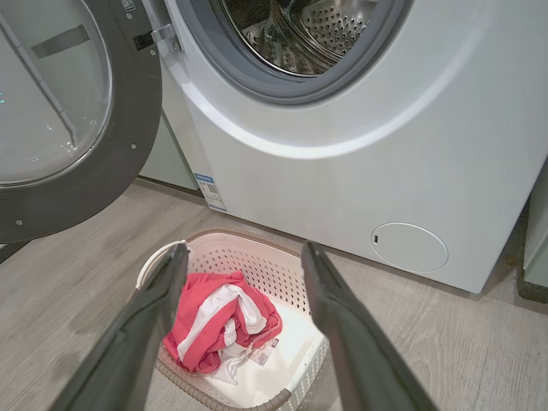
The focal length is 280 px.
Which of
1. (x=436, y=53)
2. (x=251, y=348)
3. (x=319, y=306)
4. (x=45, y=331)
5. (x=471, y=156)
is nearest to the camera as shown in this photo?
(x=319, y=306)

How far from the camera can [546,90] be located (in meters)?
0.254

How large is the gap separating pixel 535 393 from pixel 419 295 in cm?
17.9

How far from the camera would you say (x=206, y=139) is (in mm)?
558

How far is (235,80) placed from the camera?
446 mm

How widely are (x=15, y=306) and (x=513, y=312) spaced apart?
1.076m

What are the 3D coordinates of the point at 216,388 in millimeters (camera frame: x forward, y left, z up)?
(420, 89, -285)

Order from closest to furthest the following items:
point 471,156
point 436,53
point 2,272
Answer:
point 436,53 → point 471,156 → point 2,272

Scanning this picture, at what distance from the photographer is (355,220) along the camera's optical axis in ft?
1.607

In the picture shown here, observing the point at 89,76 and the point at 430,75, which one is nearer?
the point at 430,75

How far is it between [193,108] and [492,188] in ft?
1.522

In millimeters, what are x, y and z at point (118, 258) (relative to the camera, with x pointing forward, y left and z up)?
(719, 426, -147)

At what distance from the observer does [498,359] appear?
411mm

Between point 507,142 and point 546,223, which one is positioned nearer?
point 507,142

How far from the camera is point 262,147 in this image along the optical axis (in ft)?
1.622

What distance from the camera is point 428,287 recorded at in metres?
0.509

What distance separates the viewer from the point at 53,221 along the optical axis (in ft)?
1.309

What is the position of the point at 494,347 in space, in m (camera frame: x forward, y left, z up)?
(0.424, -0.316, -0.204)

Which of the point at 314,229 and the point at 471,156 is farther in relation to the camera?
the point at 314,229

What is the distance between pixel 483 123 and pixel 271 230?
46.0 cm

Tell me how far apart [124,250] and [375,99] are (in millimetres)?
716

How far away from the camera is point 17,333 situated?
0.579m

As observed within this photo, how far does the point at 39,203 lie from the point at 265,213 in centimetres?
41.8
